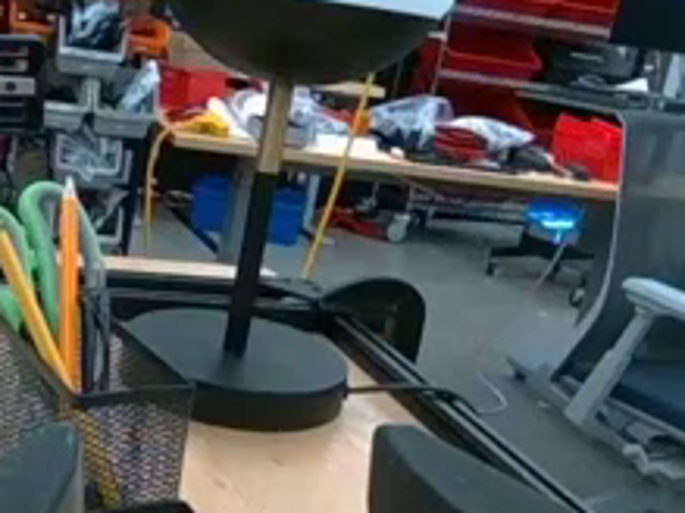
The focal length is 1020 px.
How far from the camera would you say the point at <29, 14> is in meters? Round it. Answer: Its depth is about 2.2 m.
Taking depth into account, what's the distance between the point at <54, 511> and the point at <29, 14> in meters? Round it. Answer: Around 2.3 m, point to point.
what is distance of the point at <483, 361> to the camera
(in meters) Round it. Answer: I'd estimate 3.6 m.
